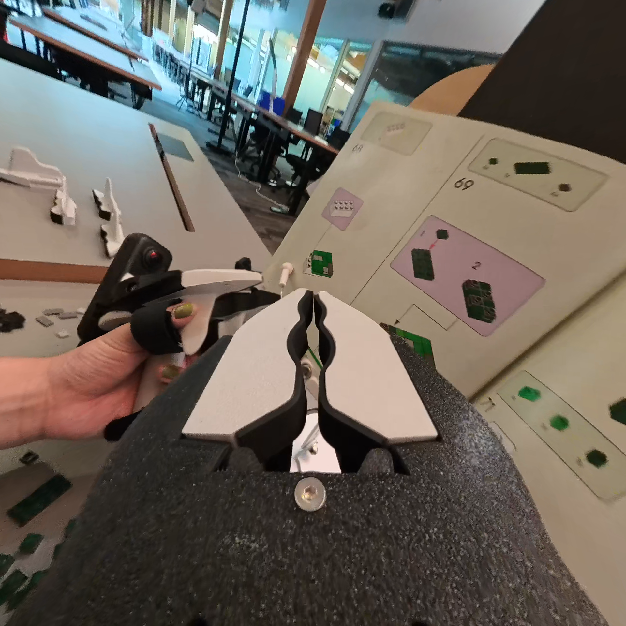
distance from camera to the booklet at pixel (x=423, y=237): 15 centimeters
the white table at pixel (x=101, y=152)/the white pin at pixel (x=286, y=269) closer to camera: the white pin
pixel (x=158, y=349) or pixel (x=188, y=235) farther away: pixel (x=188, y=235)
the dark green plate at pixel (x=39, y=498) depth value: 20 centimeters
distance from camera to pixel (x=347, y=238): 19 centimeters
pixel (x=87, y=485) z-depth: 22 centimeters
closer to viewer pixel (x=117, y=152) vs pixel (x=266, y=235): pixel (x=117, y=152)
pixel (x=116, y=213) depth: 39 centimeters
